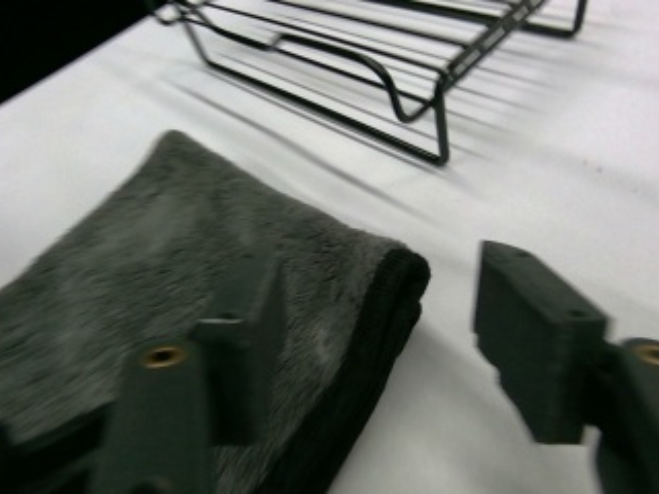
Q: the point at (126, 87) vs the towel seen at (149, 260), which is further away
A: the point at (126, 87)
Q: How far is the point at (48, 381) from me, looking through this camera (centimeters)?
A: ~15.2 centimeters
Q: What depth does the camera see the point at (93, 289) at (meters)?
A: ~0.179 meters
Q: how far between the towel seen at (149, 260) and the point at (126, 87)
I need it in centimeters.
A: ~18.9 centimeters
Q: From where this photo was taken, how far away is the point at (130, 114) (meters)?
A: ~0.286 meters
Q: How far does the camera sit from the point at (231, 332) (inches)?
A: ~2.8 inches
